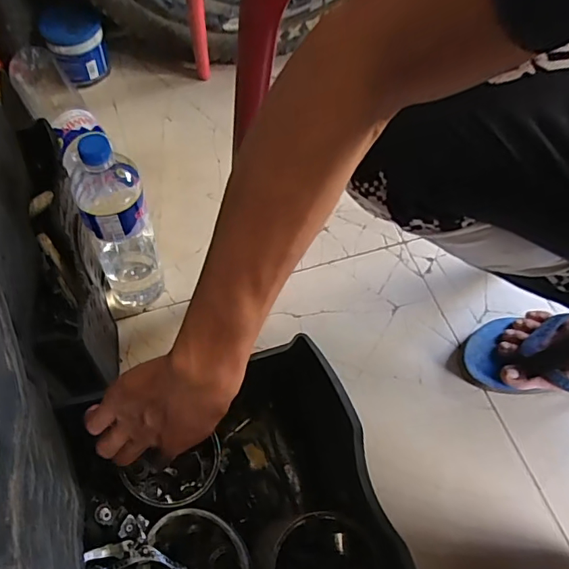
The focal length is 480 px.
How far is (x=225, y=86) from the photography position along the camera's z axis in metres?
0.917

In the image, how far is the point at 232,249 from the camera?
1.076ft

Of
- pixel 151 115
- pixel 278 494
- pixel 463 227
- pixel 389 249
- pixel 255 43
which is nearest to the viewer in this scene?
pixel 255 43

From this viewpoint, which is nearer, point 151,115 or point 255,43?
point 255,43

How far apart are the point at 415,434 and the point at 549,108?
0.381 meters

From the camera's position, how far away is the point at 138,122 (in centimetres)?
84.8

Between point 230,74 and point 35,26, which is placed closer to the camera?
point 35,26

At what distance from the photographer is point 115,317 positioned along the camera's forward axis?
655 millimetres

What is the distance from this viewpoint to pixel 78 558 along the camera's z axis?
32.1 centimetres

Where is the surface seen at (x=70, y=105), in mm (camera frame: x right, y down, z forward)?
(-349, -286, 770)

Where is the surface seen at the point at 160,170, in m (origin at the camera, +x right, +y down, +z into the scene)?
(-0.208, -0.182, 0.793)

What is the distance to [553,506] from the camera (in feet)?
1.939

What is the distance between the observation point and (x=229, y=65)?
935 millimetres

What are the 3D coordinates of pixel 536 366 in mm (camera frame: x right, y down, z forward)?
(284, 101, 610)

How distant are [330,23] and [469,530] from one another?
0.540 metres

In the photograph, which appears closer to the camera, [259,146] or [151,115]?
[259,146]

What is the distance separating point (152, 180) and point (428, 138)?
471 millimetres

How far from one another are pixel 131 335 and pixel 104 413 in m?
0.294

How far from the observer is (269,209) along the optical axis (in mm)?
325

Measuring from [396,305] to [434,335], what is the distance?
0.065 metres

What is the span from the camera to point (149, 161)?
0.800 meters

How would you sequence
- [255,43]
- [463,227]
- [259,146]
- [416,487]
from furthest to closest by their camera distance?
[416,487] > [463,227] > [255,43] > [259,146]

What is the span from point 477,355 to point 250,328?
1.400ft
